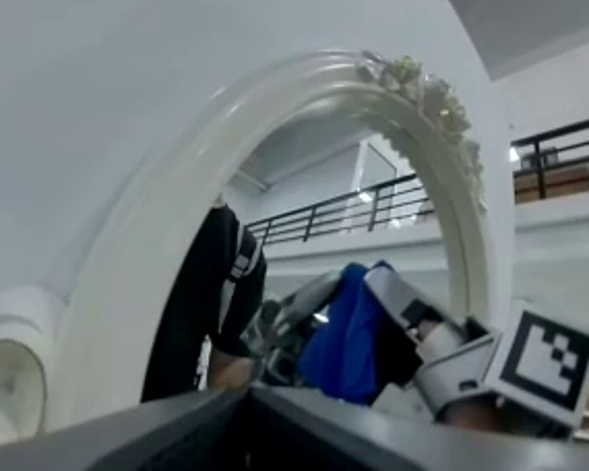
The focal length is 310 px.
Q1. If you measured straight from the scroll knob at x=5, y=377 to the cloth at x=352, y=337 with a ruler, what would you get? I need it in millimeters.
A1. 243 mm

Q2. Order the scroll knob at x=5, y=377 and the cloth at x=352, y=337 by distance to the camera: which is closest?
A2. the scroll knob

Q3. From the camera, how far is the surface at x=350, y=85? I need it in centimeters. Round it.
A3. 28 cm

